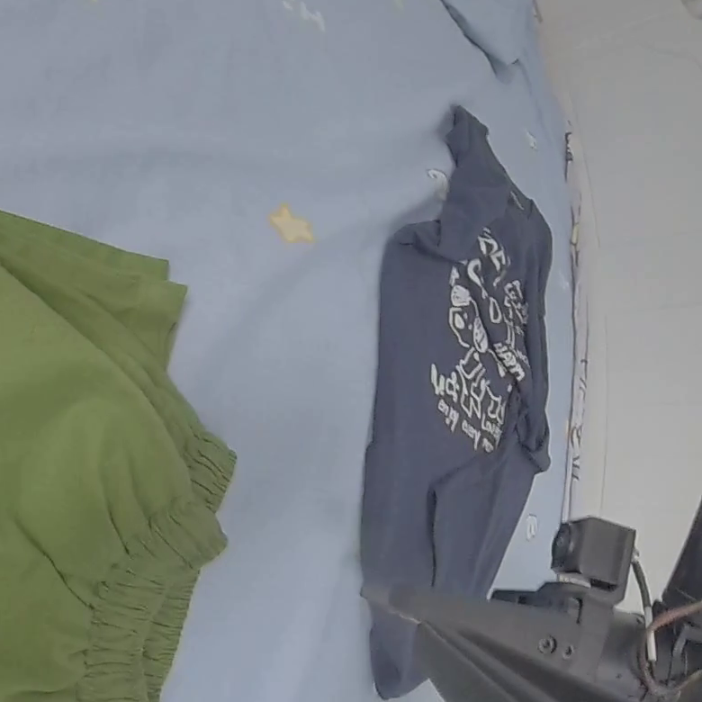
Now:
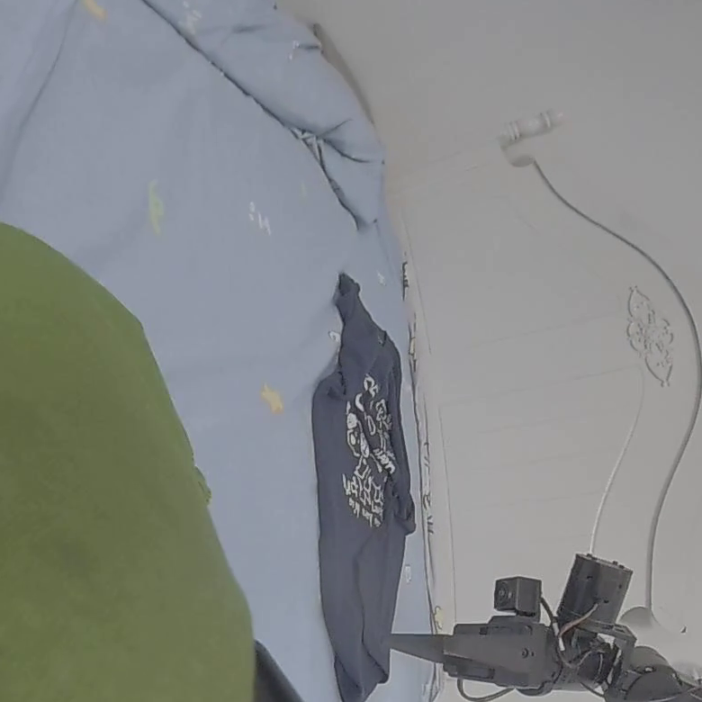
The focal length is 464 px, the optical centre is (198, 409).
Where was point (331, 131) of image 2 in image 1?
out of view
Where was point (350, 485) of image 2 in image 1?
[445, 383]
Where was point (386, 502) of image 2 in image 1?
[508, 421]
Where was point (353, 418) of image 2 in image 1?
[462, 292]
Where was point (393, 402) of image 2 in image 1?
[534, 290]
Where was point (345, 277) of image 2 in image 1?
[461, 111]
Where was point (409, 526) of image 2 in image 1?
[540, 460]
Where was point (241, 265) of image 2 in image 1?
[257, 51]
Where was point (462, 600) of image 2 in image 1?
hidden
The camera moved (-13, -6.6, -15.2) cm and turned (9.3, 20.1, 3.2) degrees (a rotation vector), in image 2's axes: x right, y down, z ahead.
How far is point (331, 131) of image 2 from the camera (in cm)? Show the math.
In image 1: out of view, so can't triangulate
Estimated depth ≈ 77.4 cm
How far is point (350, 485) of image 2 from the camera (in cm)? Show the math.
In image 1: (445, 383)
Lens distortion: too large to triangulate
Estimated depth ≈ 60.8 cm
